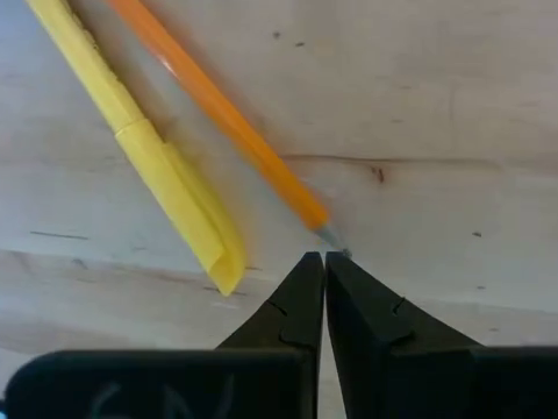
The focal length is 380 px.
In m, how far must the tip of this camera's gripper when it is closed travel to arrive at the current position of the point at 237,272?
0.036

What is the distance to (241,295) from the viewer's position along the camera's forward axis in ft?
0.463

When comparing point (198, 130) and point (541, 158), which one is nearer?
point (541, 158)

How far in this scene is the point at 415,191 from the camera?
0.098 meters

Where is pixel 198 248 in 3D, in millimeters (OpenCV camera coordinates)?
(-26, 13, 123)

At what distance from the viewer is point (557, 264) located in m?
0.093

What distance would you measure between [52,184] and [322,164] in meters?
0.110

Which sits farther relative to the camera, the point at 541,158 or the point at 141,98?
the point at 141,98

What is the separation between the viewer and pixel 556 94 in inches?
3.03

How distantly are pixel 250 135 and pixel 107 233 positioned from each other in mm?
81

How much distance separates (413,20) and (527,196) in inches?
1.95

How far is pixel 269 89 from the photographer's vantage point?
0.100 meters

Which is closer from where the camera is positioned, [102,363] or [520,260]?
[102,363]

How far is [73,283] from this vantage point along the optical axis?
0.584 feet

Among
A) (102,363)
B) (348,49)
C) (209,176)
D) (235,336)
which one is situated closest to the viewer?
(102,363)

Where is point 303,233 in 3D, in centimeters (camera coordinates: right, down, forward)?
(0.8, 0.7, 11.8)

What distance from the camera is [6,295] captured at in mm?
207

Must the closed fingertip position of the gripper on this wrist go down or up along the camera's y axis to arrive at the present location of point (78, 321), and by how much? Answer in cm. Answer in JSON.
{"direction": "down", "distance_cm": 3.8}

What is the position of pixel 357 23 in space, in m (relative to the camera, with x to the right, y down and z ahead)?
(0.018, -0.042, 0.085)

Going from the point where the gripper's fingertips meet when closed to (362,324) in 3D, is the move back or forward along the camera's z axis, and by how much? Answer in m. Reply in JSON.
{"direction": "back", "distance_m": 0.038}

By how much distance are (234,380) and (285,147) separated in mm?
79

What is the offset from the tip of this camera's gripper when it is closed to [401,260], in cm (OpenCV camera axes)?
(2.1, -0.4, 0.1)

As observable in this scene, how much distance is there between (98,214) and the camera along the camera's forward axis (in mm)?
149

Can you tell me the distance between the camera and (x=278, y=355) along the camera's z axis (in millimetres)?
35

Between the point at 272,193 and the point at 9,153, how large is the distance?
110mm

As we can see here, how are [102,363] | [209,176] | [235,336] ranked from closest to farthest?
[102,363] < [235,336] < [209,176]

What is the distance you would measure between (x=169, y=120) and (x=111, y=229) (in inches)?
2.30
